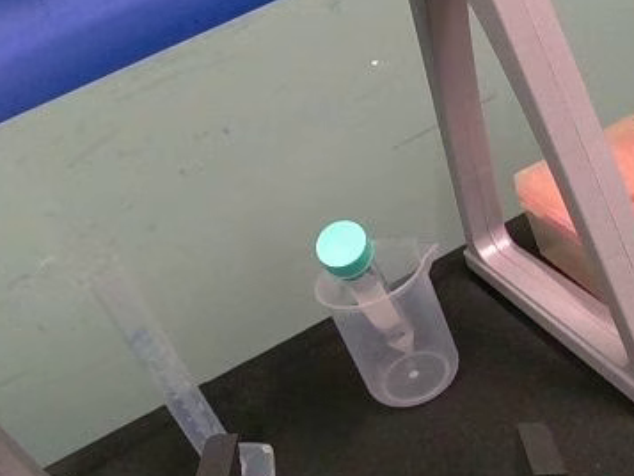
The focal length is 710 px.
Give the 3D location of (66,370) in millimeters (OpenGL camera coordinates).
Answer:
(-254, -134, -741)

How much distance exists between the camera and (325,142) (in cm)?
69.2

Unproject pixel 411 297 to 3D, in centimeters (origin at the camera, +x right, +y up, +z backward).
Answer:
(4.2, -2.6, -31.6)

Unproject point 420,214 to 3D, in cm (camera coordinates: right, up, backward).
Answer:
(11.0, 2.6, -74.6)

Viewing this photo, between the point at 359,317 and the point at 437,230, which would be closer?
the point at 359,317

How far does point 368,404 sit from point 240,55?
0.38 meters

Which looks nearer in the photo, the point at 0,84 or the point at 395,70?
the point at 0,84

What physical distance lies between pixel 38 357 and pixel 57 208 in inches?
6.53

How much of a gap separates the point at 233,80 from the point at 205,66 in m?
0.03

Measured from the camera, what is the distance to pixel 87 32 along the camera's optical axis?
237 mm

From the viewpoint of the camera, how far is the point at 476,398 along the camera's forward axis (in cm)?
33.4

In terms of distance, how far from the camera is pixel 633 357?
27.0 cm

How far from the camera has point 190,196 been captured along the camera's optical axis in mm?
687

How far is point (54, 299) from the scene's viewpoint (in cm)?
70.5

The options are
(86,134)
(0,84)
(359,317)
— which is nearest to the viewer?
(0,84)

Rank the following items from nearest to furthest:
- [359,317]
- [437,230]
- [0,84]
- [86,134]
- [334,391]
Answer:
1. [0,84]
2. [359,317]
3. [334,391]
4. [86,134]
5. [437,230]

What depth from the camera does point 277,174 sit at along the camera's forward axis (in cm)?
69.4

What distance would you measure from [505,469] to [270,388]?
0.520ft

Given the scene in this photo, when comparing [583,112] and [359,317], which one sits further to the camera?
[359,317]

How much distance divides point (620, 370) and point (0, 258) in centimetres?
57.3

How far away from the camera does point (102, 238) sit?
684 millimetres

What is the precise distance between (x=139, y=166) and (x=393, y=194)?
25.4 cm

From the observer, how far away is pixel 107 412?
2.525 ft
